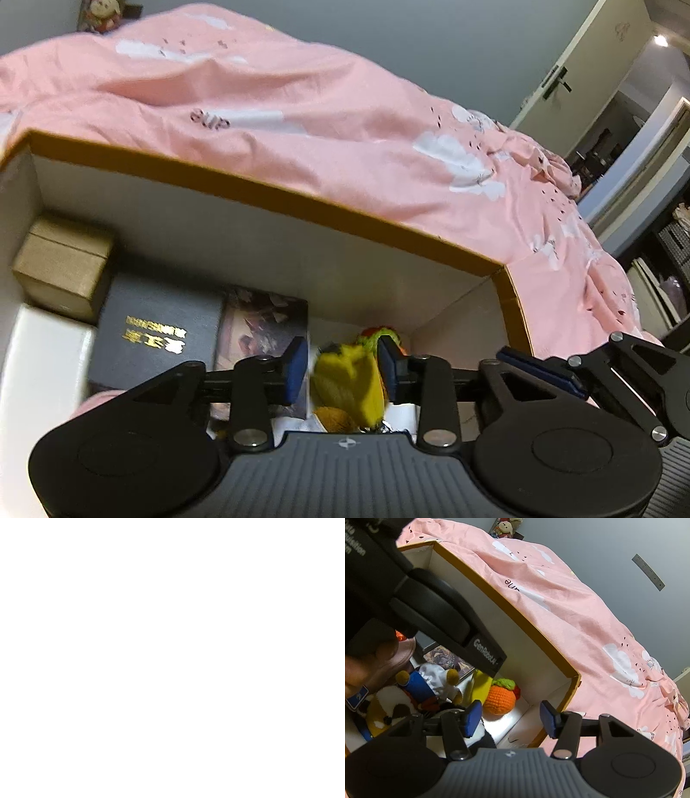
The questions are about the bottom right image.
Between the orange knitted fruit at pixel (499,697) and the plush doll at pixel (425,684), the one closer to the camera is the plush doll.
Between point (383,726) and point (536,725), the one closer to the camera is point (383,726).
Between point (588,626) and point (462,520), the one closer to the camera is point (588,626).
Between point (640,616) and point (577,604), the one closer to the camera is point (577,604).
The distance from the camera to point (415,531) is 343 mm.
